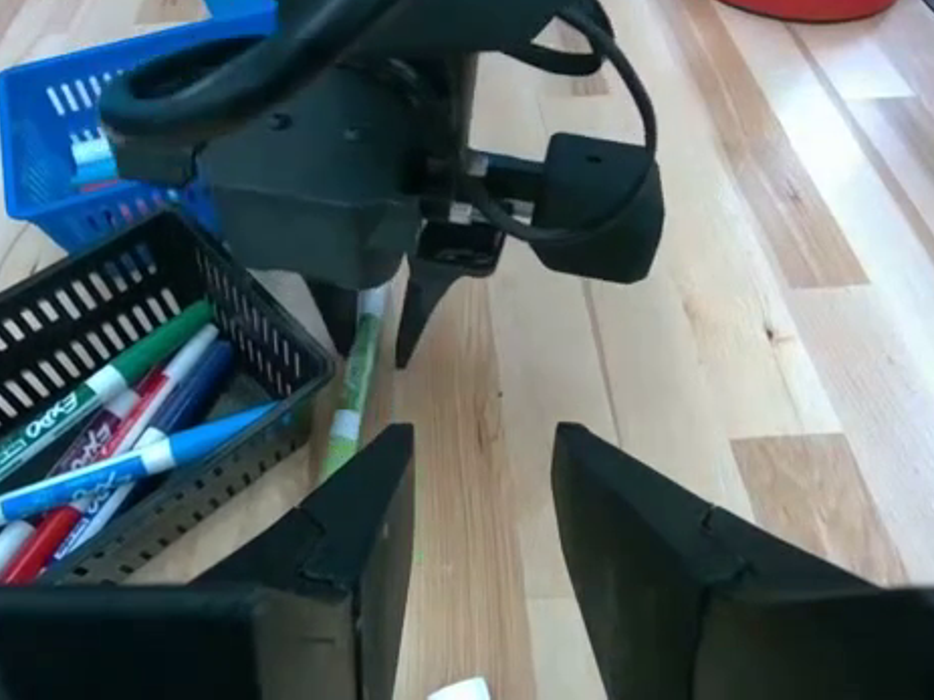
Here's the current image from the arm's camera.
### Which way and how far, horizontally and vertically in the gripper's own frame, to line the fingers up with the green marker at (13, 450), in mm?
left: 161, down: 62

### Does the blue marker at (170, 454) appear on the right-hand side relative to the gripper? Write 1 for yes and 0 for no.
0

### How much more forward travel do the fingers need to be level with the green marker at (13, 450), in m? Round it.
0.11

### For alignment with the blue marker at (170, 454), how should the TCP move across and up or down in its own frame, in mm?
left: 103, down: 62

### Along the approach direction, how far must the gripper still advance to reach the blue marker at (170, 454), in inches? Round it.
4

